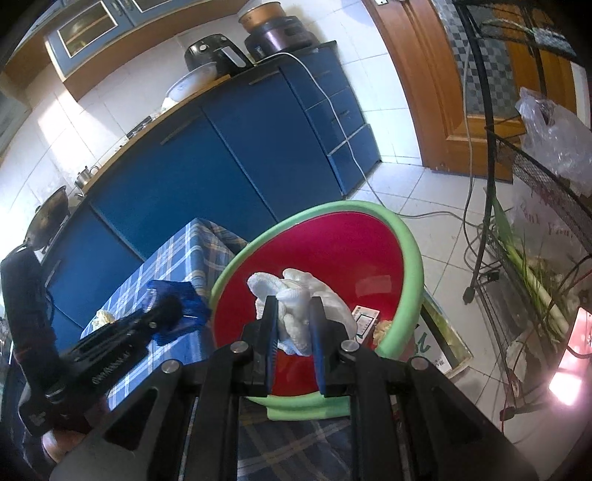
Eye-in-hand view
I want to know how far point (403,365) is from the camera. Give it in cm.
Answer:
6.9
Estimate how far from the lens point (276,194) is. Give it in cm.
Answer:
89.1
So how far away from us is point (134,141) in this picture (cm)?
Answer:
48.6
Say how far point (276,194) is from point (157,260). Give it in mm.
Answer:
581
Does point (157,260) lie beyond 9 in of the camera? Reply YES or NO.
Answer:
YES.
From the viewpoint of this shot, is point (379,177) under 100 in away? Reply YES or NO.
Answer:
YES.
